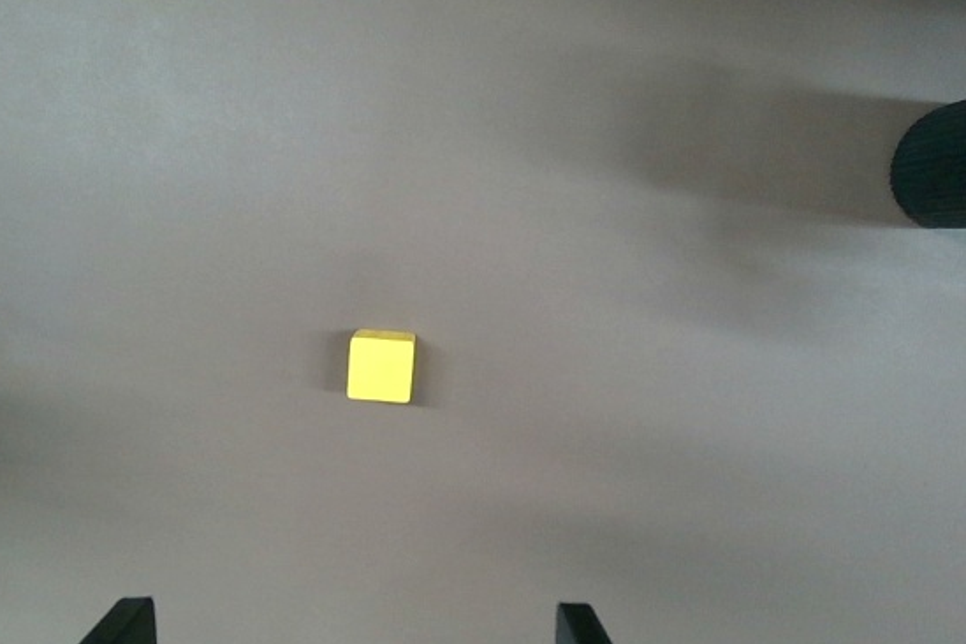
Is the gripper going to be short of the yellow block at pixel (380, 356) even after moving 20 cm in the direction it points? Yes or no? Yes.
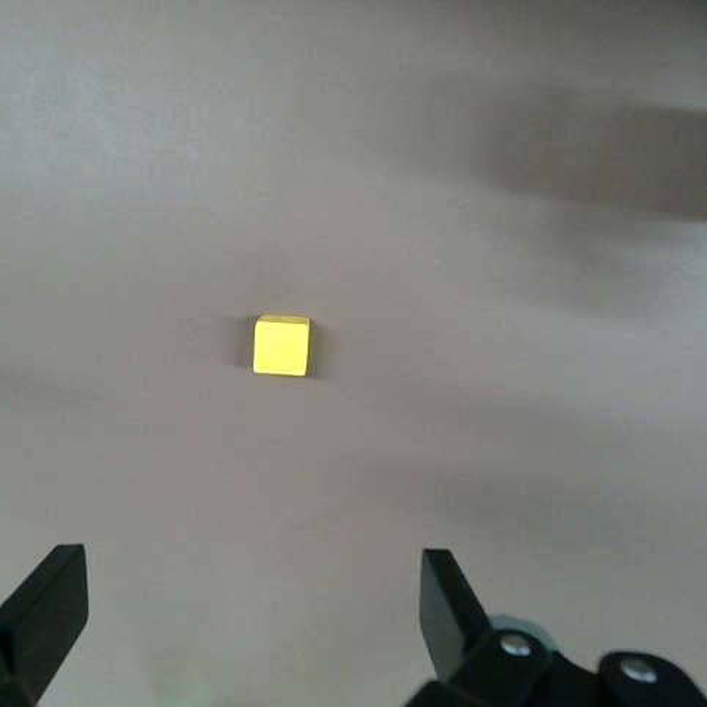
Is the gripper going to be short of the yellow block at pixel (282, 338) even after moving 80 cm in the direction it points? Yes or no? No.
